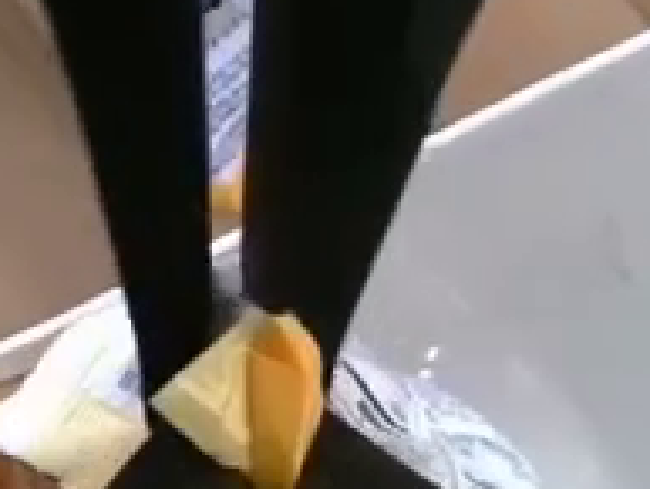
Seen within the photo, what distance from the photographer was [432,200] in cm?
21.1

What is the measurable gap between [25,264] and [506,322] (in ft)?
0.300

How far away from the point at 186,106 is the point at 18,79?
0.122 meters

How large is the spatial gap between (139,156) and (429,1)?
1.09 inches

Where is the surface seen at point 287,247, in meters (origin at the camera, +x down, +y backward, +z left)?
(0.000, -0.100, 0.004)

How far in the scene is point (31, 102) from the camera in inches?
7.99

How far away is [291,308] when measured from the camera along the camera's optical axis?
0.337 ft

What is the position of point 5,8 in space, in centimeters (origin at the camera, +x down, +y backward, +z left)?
(-4.5, -20.2, 6.2)

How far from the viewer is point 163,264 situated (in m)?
0.099

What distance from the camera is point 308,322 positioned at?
4.07 inches

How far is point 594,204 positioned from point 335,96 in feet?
0.423

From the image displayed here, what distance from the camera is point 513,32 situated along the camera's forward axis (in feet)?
0.698

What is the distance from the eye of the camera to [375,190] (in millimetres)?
99

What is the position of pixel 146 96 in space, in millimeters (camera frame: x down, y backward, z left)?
(-13, -91, 15)

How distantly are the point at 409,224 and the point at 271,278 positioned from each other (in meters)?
0.111

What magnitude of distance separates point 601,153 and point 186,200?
0.441ft

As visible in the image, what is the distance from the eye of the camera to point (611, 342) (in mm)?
214

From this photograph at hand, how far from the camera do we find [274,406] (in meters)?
0.094
